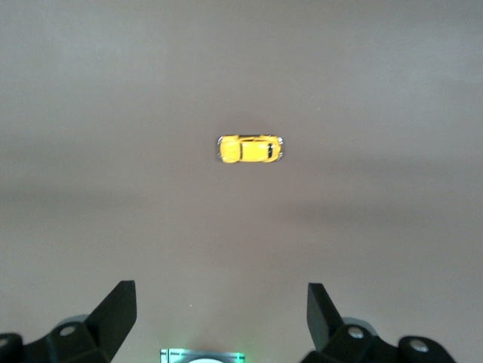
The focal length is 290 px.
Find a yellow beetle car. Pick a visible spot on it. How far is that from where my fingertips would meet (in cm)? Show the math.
Where the fingertips would meet: at (224, 289), depth ≈ 16.4 cm
Yellow beetle car: at (235, 147), depth ≈ 50.1 cm
Forward = object depth − fingertip depth = 50.1 − 16.4 = 33.7 cm
Right of the fingertips ≈ -0.2 cm
Down from the fingertips ≈ -11.9 cm
Distance = √(forward² + right² + down²) = √(33.7² + (-0.2)² + (-11.9)²) = 35.7 cm
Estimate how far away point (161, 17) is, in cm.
46.6
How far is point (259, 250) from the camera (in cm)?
59.4
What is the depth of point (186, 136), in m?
0.524
